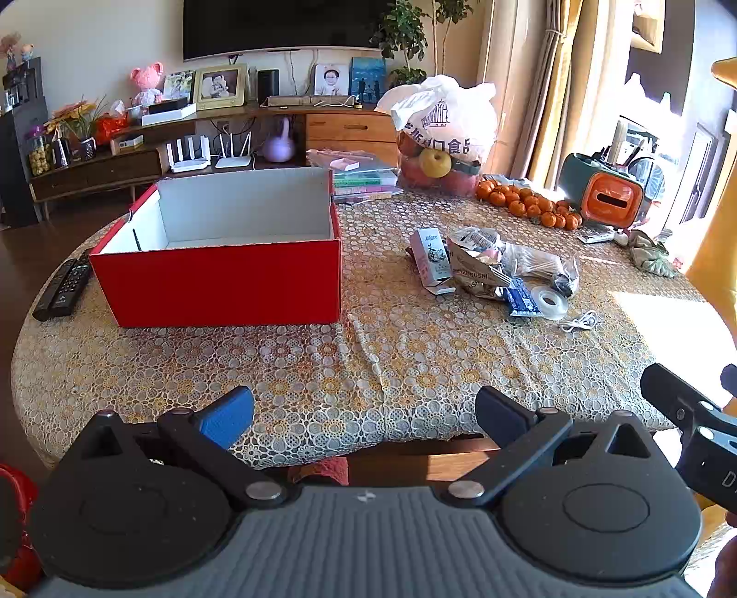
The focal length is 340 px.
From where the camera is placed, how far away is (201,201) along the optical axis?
46.8 cm

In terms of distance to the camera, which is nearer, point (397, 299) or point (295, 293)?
point (295, 293)

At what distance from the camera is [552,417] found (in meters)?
0.084

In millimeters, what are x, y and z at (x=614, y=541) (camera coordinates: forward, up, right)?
(36, -40, 42)

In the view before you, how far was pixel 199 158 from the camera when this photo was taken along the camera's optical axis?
5.761 ft

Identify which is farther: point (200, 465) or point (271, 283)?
point (271, 283)

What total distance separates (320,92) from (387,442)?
78.47 inches

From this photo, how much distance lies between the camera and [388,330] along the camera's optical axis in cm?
38.5

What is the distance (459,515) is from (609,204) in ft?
2.820

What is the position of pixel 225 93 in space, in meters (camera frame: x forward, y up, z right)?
(1.627, 1.251, -0.824)

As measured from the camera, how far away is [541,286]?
0.451 metres

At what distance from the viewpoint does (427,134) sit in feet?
1.954

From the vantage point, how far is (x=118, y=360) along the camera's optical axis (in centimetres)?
31.6

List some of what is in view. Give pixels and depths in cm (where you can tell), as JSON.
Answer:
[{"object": "red box", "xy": [221, 276], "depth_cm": 32.1}, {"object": "small carton", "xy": [431, 260], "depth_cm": 42.7}, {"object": "table", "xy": [277, 368], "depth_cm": 33.3}, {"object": "white cable", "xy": [581, 320]}, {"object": "crumpled foil packet", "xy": [479, 267], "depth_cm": 39.7}, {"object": "blue sachet", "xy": [521, 301], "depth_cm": 41.5}]

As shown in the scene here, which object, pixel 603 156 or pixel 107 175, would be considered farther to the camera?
pixel 107 175

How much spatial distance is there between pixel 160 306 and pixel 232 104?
184.3cm

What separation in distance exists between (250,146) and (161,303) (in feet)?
5.857

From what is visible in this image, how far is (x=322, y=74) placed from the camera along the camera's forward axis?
65.62 inches
